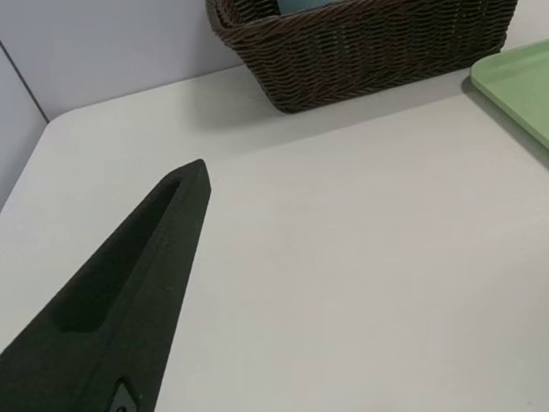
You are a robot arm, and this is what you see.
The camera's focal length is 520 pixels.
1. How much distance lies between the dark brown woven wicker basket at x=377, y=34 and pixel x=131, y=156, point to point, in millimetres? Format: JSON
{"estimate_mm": 256}
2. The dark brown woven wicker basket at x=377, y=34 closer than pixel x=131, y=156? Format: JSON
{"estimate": true}
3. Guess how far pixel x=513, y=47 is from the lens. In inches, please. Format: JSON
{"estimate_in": 19}
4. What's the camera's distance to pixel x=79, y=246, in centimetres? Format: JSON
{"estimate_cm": 42}
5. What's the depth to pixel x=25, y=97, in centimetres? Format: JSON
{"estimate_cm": 61}
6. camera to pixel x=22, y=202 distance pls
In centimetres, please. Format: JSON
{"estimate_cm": 50}
